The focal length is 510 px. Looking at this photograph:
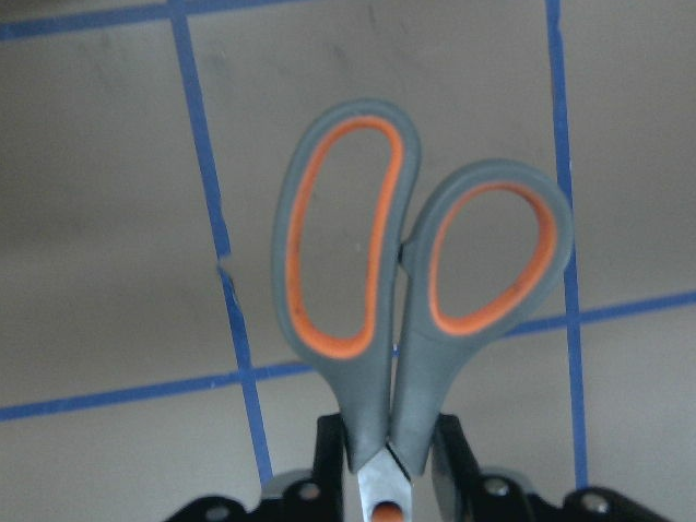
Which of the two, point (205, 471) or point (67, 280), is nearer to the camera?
point (67, 280)

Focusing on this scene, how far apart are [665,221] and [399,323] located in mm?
261

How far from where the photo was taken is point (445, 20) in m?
0.327

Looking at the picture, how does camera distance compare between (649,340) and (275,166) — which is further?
(649,340)

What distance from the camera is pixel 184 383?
0.355 meters

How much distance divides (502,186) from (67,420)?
13.64 inches

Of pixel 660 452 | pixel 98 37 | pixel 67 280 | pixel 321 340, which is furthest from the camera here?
pixel 660 452

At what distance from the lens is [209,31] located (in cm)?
31.7

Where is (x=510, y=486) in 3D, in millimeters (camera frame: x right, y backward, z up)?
(36, -112, -50)

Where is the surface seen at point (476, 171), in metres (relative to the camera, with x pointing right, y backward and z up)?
(0.035, -0.136, 0.024)

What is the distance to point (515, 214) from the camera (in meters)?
0.353

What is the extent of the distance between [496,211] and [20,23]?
0.325 m

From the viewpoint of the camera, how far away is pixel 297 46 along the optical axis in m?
0.323

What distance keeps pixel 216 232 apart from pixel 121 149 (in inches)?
3.11

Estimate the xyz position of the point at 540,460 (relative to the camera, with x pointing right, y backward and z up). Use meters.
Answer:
(0.148, -0.389, -0.154)

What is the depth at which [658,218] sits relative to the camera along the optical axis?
0.363 meters

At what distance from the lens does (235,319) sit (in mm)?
350

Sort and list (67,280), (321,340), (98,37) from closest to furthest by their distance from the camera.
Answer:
(321,340)
(98,37)
(67,280)

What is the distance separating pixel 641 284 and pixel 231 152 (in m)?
0.307

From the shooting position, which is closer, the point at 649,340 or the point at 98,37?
the point at 98,37

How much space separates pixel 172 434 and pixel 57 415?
7.9 cm

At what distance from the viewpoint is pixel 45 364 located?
0.345m

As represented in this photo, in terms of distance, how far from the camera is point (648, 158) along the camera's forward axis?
0.354 metres
